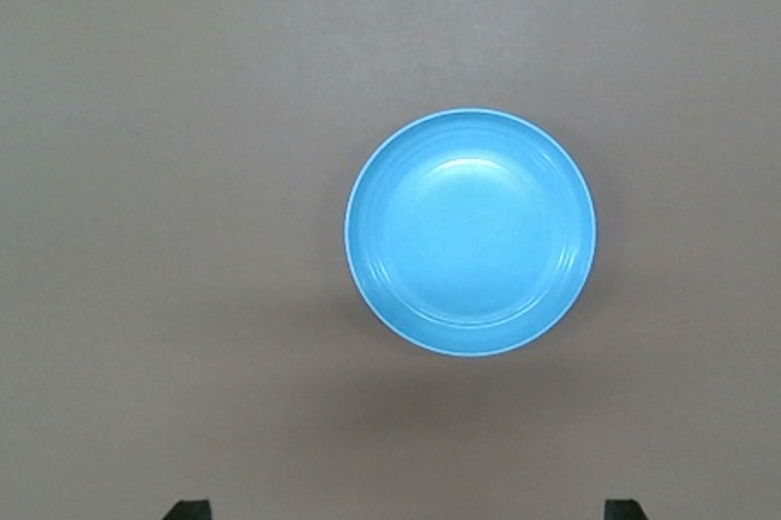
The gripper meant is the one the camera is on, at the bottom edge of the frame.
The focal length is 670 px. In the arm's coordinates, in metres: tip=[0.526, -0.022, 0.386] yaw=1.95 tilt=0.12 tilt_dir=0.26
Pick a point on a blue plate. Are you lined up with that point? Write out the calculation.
Blue plate: pixel (471, 233)
Spot straight below the gripper: (446, 242)
Gap right in the image ≈ 0.021 m
Gap up in the image ≈ 0.008 m
Image right, in the arm's axes = (cos(yaw), sin(yaw)) = (cos(1.95), sin(1.95)) = (-0.370, 0.929)
Image up, in the arm's axes = (-sin(yaw), cos(yaw)) = (-0.929, -0.370)
Move = gap right × image right + gap up × image up = 0.021 × (-0.370, 0.929) + 0.008 × (-0.929, -0.370) = (-0.015, 0.017) m
New position = tip + move = (0.526, -0.022) + (-0.015, 0.017) = (0.511, -0.005) m
Length of the move = √((-0.015)² + 0.017²) = 0.023 m
Lined up (within 0.02 m)? 0.023 ≥ 0.02, so no
